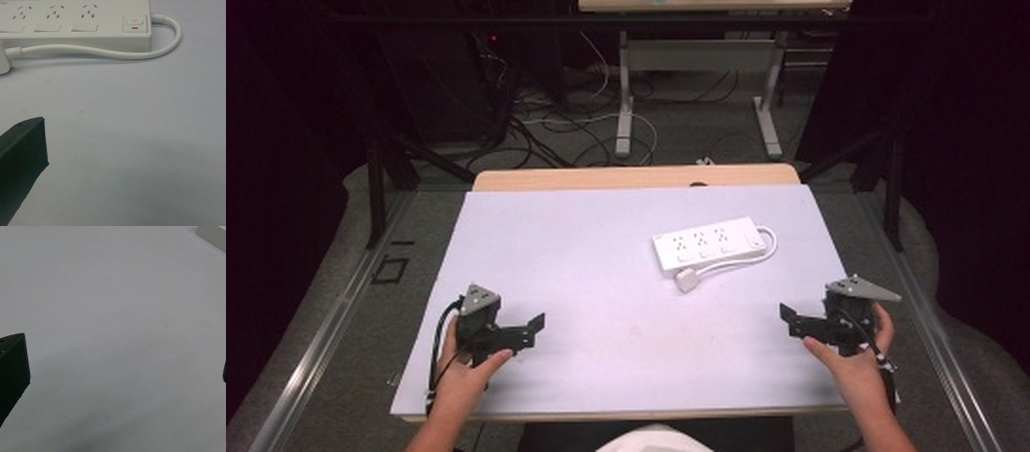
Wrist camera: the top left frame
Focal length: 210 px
Prompt: The strip at (59, 23) nearer to the lens than the spot at (104, 101)? Yes or no?
Response: no

Prompt: Does the spot at (11, 109) or the spot at (47, 28) sit farther from the camera?
Response: the spot at (47, 28)

Prompt: From the camera, how far is the spot at (216, 88)? Write numbers in words.
Response: twenty centimetres

Prompt: Please tell me the depth of the spot at (33, 30) as seen from the camera. Write numbers in words.
Response: twenty-four centimetres

